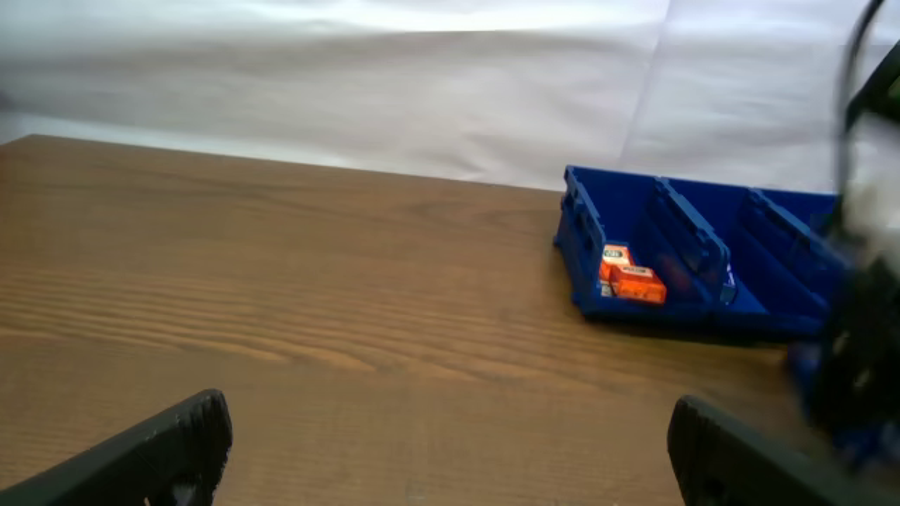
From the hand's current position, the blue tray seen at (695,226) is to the right.
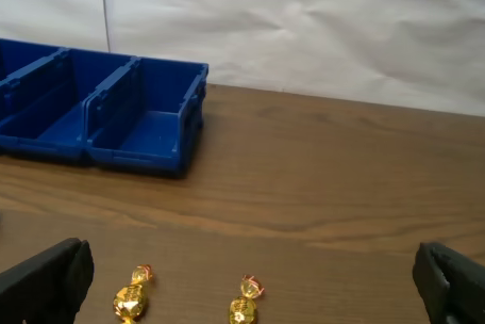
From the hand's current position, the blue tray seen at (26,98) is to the left.
